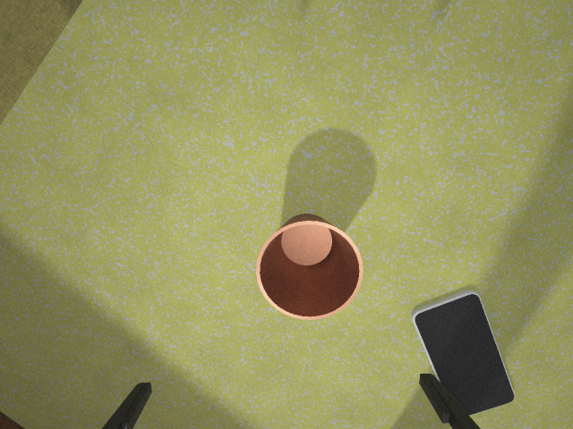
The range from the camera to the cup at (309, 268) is 0.315 meters.
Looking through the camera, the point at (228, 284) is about 0.336 meters away.
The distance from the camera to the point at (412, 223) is 0.310 meters.
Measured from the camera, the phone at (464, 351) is 0.333 meters away.
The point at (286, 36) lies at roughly 0.274 meters from the camera.
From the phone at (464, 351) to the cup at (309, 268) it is 0.207 meters.
